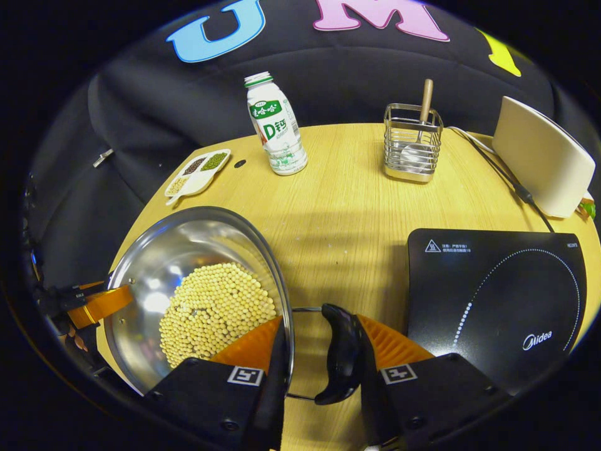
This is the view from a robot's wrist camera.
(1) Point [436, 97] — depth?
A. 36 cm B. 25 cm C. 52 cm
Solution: A
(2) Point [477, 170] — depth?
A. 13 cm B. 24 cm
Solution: B
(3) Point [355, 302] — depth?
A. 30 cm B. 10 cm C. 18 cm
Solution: C
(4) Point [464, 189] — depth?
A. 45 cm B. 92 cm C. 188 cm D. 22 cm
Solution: D
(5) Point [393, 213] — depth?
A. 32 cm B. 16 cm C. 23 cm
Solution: C
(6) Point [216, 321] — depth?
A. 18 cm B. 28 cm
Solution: A
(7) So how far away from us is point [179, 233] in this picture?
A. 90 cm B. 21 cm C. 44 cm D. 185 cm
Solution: B
